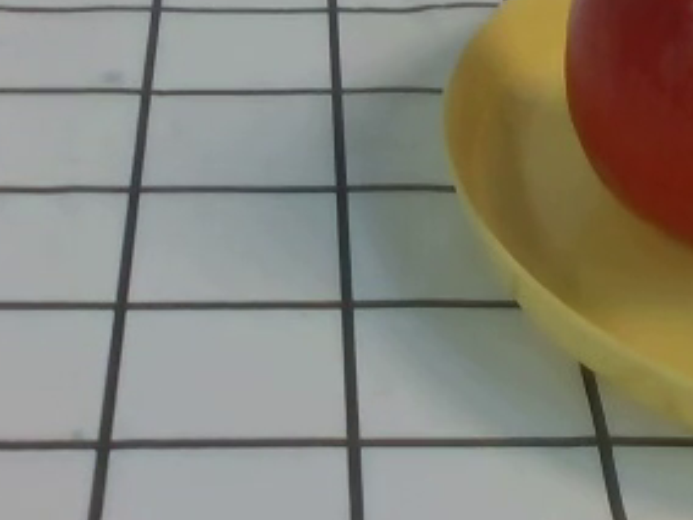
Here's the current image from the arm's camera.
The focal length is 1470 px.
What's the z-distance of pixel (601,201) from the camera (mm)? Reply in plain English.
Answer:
Looking through the camera, pixel (601,201) is about 334 mm away.
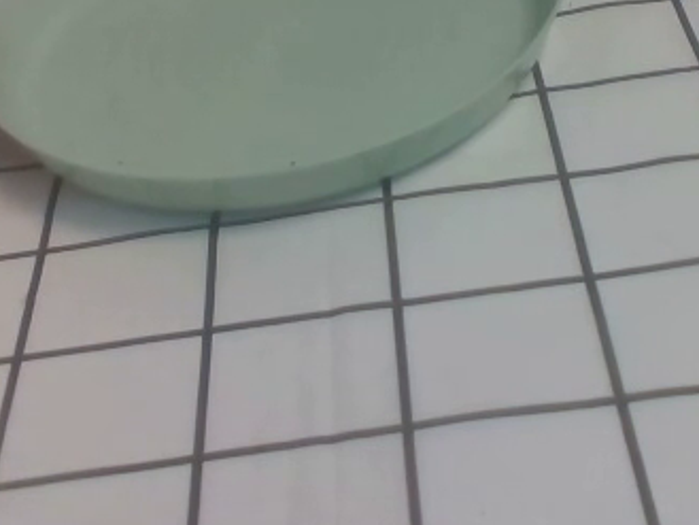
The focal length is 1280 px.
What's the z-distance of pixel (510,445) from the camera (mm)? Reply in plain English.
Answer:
Looking through the camera, pixel (510,445) is about 298 mm away.
